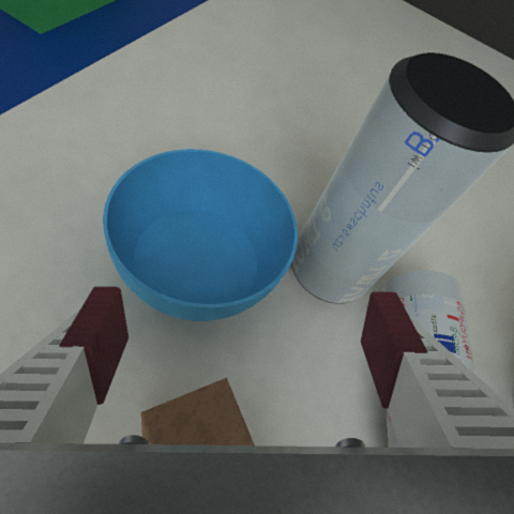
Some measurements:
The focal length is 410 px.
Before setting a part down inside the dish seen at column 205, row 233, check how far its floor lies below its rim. Roughly 4.0 centimeters.
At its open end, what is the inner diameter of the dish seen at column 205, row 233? Roughly 9.5 centimeters.
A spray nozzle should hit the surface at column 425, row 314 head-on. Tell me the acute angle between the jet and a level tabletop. Roughly 60 degrees.
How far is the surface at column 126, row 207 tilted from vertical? Roughly 14 degrees.
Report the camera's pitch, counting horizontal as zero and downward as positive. Roughly 56 degrees.
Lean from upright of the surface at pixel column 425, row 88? Roughly 90 degrees.
